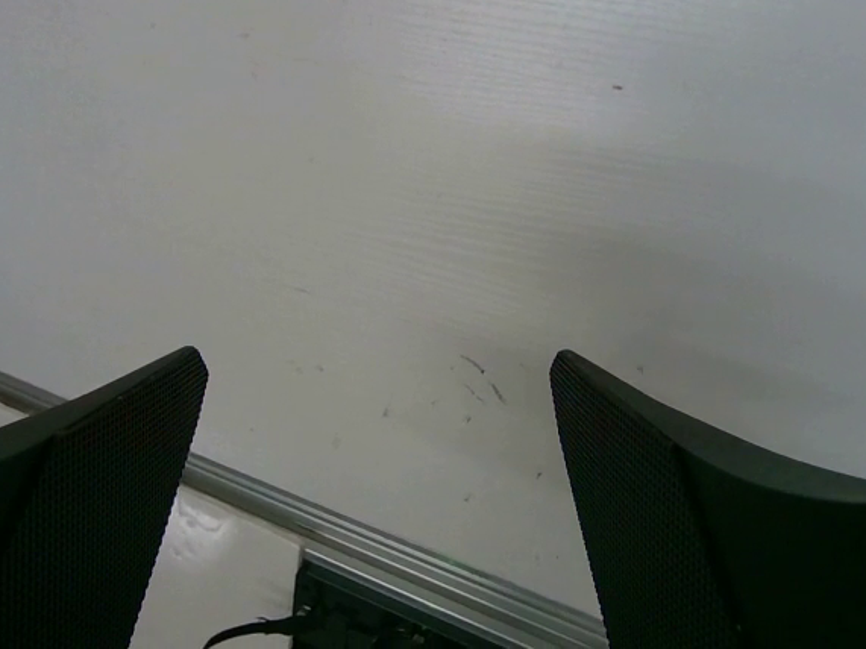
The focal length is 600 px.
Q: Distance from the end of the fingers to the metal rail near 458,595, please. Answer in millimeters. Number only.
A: 312
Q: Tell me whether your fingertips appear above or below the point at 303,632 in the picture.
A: above
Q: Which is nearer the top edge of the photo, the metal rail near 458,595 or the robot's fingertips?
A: the robot's fingertips
